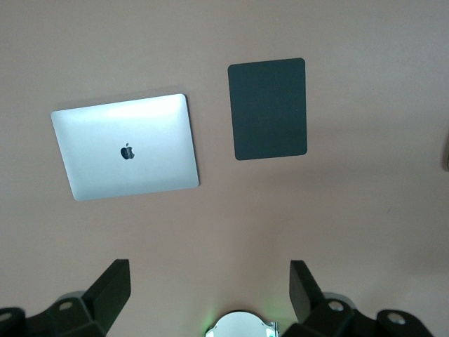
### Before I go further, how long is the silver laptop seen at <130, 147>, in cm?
30.5 cm

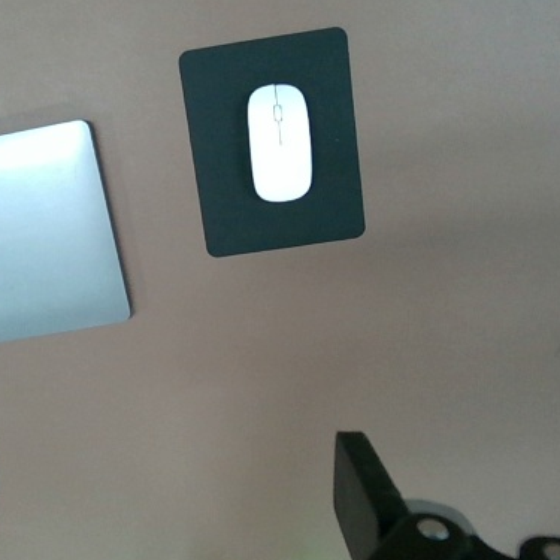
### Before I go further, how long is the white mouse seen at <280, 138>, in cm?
11.2 cm

